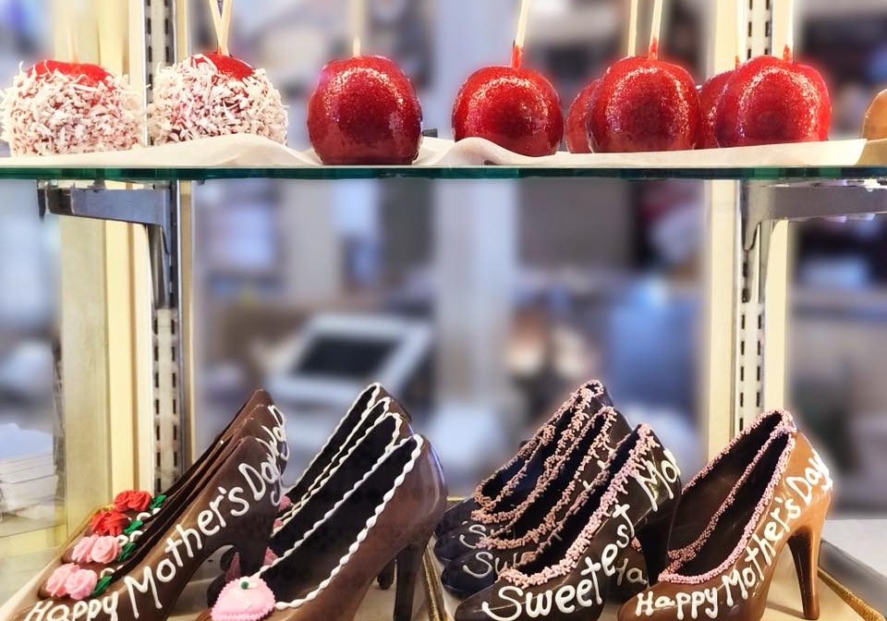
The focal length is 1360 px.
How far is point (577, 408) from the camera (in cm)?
108.7
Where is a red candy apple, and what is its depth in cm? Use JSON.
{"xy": [773, 104], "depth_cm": 91.9}
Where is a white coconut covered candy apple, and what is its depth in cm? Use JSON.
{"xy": [214, 101], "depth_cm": 93.4}
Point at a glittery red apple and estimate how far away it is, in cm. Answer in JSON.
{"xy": [364, 114], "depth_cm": 90.8}
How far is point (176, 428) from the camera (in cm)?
113.4
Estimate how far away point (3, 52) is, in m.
1.271
